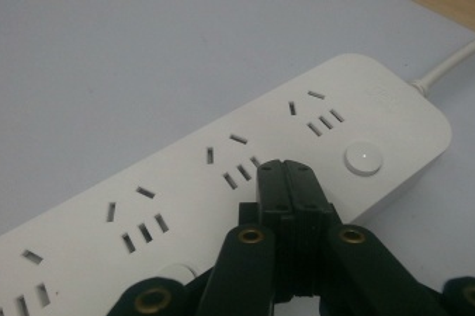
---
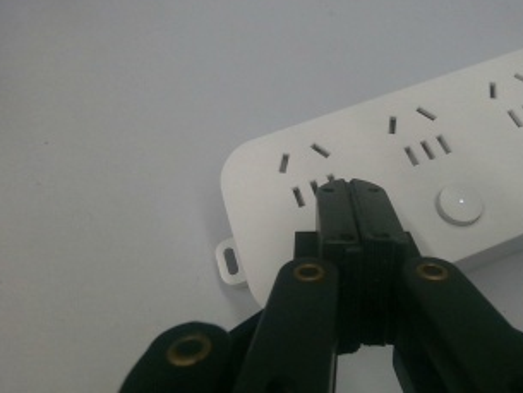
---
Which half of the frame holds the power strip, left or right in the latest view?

Right

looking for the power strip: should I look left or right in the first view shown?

Left

